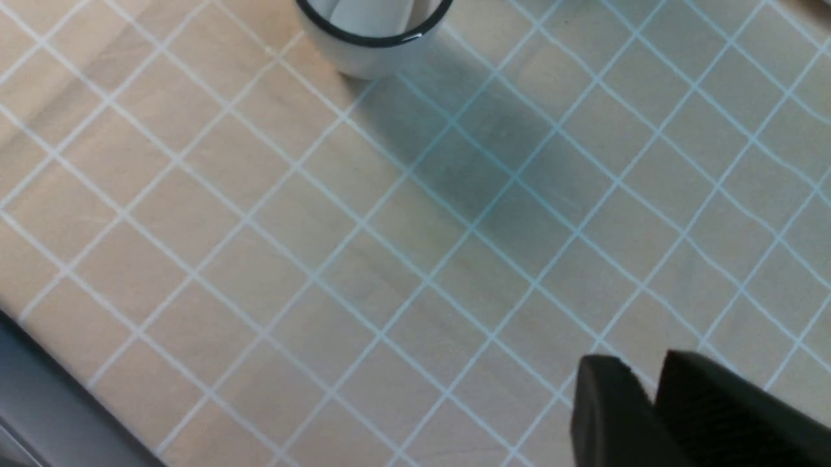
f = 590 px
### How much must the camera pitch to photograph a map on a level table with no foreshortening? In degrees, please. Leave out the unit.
9

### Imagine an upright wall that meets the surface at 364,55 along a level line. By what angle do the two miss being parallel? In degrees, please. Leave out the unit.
5

